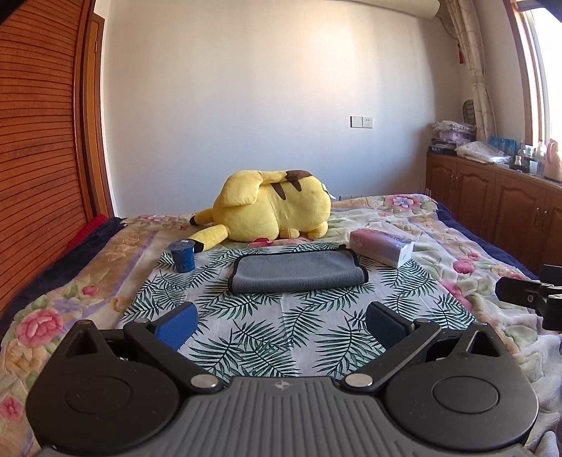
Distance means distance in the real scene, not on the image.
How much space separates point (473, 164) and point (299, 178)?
4.012 feet

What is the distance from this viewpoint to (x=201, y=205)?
1.784m

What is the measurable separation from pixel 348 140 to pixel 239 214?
1267 mm

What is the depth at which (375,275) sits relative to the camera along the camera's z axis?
1.832 ft

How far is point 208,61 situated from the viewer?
4.566 feet

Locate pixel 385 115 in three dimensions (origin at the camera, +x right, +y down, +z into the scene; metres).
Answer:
(0.731, -0.926, 1.621)

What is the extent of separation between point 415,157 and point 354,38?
39.80 inches

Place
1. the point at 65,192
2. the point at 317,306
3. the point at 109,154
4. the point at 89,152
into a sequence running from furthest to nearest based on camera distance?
the point at 109,154, the point at 89,152, the point at 65,192, the point at 317,306

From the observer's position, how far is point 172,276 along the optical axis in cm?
58.0

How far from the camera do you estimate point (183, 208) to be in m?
1.782

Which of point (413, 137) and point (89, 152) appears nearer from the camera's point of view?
point (89, 152)

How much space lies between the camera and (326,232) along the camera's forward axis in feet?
2.810

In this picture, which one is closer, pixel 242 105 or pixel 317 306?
pixel 317 306

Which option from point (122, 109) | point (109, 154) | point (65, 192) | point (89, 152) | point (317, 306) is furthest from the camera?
point (109, 154)

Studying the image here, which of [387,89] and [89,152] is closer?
[89,152]

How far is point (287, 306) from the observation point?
47.1 centimetres

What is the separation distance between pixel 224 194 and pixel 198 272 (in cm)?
25.3

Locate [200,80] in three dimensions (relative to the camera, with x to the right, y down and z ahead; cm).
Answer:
(-56.1, -109.4, 143.9)

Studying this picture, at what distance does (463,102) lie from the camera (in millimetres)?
1553

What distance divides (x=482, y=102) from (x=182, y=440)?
2.065 metres

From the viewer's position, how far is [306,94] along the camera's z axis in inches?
60.93

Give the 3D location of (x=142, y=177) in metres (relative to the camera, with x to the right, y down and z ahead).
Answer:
(-1.019, -0.478, 1.654)

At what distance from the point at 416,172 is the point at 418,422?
6.898 feet
